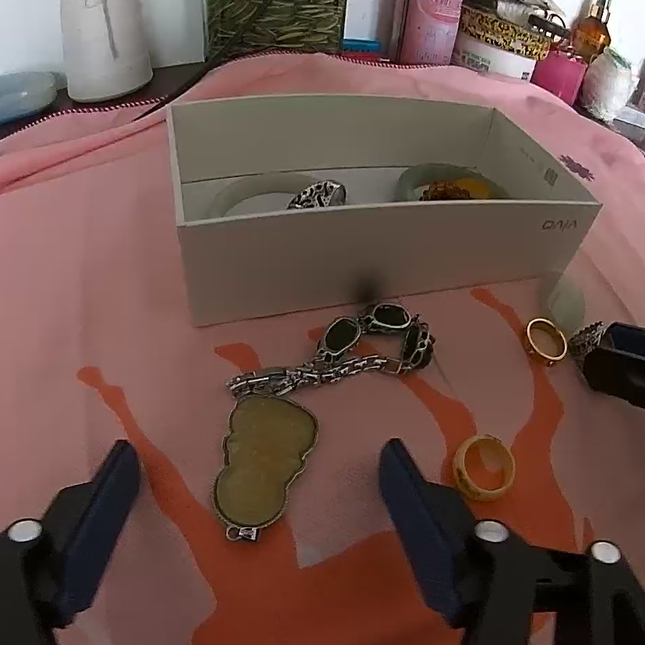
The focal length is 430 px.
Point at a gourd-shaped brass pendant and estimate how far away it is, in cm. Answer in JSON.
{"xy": [272, 433], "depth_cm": 12.7}
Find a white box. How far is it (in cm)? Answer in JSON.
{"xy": [249, 265], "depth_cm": 13.3}
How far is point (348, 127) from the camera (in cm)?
19.4
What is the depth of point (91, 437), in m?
0.13
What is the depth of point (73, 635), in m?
0.09
